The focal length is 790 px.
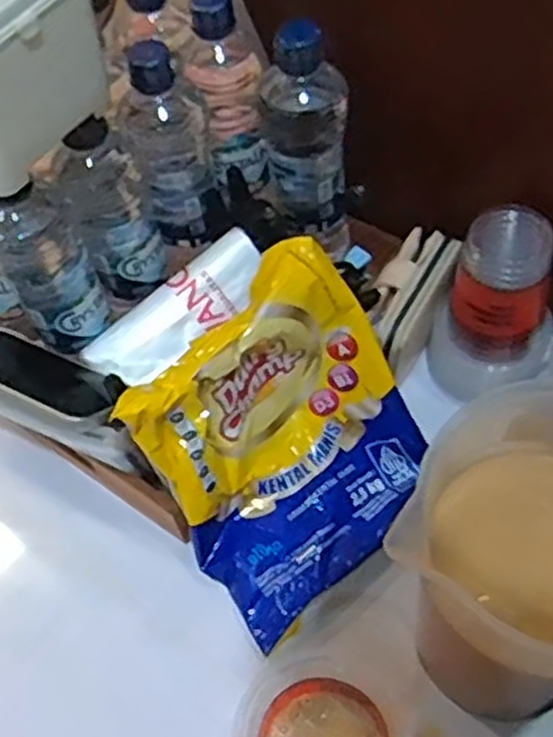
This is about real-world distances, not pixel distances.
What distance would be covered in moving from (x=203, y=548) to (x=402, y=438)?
6.78 inches

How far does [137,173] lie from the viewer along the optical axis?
1.953 ft

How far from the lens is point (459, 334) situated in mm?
616

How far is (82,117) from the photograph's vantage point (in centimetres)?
51.5

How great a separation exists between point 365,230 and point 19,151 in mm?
323

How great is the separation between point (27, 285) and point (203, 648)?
28.6 centimetres

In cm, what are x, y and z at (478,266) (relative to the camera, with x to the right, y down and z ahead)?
(14.2, -7.0, 56.2)

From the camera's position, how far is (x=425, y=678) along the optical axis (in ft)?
1.744

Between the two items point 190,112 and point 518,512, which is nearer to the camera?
point 518,512

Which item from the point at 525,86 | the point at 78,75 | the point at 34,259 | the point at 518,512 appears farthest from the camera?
the point at 525,86

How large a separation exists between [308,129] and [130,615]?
382 millimetres

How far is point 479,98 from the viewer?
666mm

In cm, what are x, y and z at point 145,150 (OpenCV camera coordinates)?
(-9.5, -15.6, 58.6)

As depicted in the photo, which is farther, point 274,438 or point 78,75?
point 274,438

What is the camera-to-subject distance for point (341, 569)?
1.838 feet

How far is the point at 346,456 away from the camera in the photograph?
0.601m

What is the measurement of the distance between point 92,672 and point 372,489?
251 mm

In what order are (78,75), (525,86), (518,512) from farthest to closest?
(525,86), (78,75), (518,512)

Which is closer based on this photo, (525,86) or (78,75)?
(78,75)

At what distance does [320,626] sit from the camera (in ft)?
1.826

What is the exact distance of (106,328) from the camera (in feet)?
1.997

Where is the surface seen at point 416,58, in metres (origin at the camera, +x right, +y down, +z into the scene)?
(0.113, -0.248, 0.661)

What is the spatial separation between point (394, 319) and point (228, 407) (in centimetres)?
15.3
